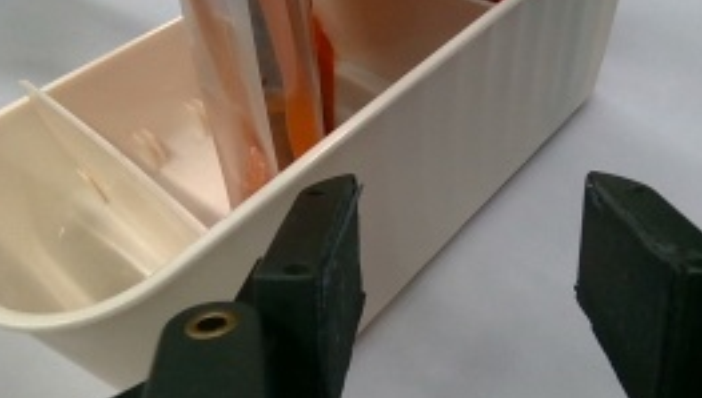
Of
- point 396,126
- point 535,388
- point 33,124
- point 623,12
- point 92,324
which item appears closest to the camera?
point 92,324

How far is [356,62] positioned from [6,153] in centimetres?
14.6

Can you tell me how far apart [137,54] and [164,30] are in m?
0.01

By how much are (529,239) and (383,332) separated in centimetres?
6.3

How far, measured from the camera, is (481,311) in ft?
0.62

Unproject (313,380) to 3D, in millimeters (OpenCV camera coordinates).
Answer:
(-4, 22, 73)

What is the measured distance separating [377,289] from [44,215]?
13.6 cm

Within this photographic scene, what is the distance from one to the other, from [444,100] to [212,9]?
0.211 feet

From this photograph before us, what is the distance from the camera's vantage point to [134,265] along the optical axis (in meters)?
0.23

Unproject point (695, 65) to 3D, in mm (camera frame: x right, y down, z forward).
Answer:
(163, -63, 255)

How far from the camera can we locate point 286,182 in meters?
0.10

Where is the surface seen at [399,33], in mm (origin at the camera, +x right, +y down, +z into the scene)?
(21, -70, 244)

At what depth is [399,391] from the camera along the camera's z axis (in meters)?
0.18

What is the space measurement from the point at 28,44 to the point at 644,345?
373mm

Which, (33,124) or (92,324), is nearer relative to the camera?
(92,324)

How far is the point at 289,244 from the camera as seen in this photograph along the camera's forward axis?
0.08 metres

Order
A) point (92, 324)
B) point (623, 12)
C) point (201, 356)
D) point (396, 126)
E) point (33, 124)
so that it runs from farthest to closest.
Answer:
point (623, 12) → point (33, 124) → point (396, 126) → point (92, 324) → point (201, 356)

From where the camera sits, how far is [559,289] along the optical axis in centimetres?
19.0

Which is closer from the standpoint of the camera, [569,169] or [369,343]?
[369,343]

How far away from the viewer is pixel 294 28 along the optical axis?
0.11 meters

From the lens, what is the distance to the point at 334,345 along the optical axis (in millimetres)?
77

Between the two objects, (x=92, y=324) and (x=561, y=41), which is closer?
(x=92, y=324)

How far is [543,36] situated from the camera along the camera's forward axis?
172mm
